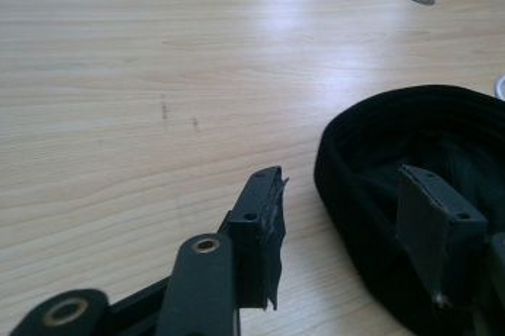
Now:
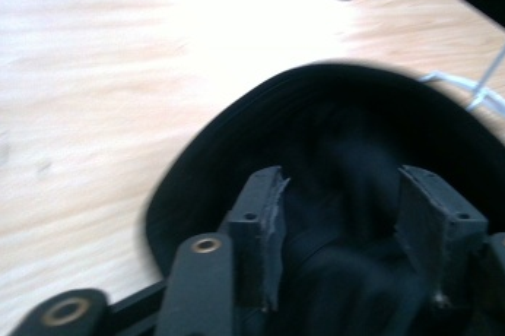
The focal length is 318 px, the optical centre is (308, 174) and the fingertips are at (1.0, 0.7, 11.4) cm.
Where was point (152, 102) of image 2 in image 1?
[270, 80]
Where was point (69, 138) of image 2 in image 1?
[211, 101]
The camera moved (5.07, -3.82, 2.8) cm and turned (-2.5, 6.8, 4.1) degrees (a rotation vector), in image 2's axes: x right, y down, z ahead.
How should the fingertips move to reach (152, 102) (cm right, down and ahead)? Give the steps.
Match in image 1: (270, 80)
Lens distortion: small
Without the rotation = (270, 80) rotated by (2.5, -6.8, -4.1) degrees = (223, 67)
Shift in x = 223 - 152 = 71 px
Pixels from centre = 223 - 308 = -85 px
Depth = (focal length * move right - pixels from centre * move ahead) / shift = (318 * 5.07 - (-85) * 2.8) / 71 = (1612.26 - (-238)) / 71 = 1850.26 / 71 = 26.1 cm
Right of the camera = (x - centre x) * depth / focal length = (152 - 308) * 26.1 / 318 = -12.8 cm
Down from the camera = (y - centre y) * depth / focal length = (102 - 174) * 26.1 / 318 = -5.9 cm
Offset = (right, down, depth) - fingertips = (-12.8, -5.9, 26.1) - (1.0, 0.7, 11.4) = (-13.8, -6.6, 14.7) cm
Would closing now pinch that exact spot? no
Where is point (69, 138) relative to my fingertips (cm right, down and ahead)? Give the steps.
Match in image 1: (211, 101)
Lens distortion: small
Without the rotation = (211, 101) rotated by (2.5, -6.8, -4.1) degrees = (161, 91)
Shift in x = 161 - 69 = 92 px
Pixels from centre = 161 - 308 = -147 px
Depth = (focal length * move right - pixels from centre * move ahead) / shift = (318 * 5.07 - (-147) * 2.8) / 92 = (1612.26 - (-411.6)) / 92 = 2023.86 / 92 = 22.0 cm
Right of the camera ~ -16.7 cm
Down from the camera ~ -2.5 cm
Offset = (right, down, depth) - fingertips = (-16.7, -2.5, 22.0) - (1.0, 0.7, 11.4) = (-17.7, -3.2, 10.6) cm
Would closing now pinch that exact spot? no
